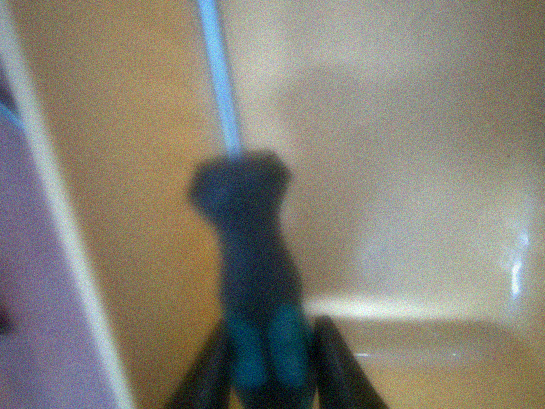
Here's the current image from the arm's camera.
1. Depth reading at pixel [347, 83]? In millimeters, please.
~94 millimetres.
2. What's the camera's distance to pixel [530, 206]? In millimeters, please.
~96 millimetres.
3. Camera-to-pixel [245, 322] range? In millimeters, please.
~68 millimetres.
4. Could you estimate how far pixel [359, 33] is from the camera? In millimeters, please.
~89 millimetres.
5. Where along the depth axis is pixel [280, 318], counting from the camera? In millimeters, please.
~68 millimetres.
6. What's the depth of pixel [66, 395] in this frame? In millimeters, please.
~177 millimetres.
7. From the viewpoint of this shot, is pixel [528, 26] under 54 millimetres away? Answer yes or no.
No.
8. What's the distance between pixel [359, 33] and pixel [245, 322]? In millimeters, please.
~106 millimetres.
